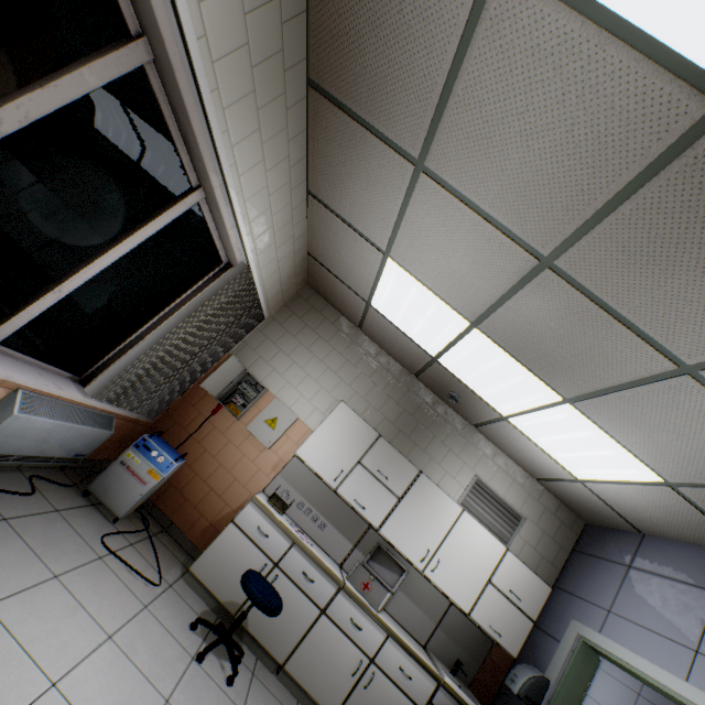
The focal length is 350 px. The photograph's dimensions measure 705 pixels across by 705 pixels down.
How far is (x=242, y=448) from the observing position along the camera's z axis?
4.23 m

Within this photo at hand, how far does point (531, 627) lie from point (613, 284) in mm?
3633

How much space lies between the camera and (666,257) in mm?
1688

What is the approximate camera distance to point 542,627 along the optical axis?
3877mm

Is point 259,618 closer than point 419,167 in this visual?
No

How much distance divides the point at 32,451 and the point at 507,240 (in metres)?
3.62

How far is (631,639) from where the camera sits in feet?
10.0

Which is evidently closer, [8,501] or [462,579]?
[8,501]

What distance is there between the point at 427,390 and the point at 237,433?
2.50m

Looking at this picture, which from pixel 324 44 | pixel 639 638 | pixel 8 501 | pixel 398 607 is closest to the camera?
pixel 324 44

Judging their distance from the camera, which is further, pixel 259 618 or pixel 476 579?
pixel 476 579

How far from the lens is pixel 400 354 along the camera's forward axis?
457 cm

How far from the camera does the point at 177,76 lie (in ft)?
5.61

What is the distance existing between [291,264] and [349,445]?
222 centimetres

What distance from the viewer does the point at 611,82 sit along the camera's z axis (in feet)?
4.52

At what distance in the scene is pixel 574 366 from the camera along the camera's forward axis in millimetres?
2619

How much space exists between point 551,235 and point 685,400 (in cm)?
135

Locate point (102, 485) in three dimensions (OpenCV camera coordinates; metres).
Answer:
(-2.21, 1.18, 3.13)

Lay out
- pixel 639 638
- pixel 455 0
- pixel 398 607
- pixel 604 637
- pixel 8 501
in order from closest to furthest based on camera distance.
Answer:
pixel 455 0
pixel 8 501
pixel 639 638
pixel 604 637
pixel 398 607

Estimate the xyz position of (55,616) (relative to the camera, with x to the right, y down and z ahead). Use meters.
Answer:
(-1.64, 1.46, 1.95)

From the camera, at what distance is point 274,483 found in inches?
163

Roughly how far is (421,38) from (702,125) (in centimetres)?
126

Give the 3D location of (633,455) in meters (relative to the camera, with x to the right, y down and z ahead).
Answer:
(2.32, 0.85, 2.91)
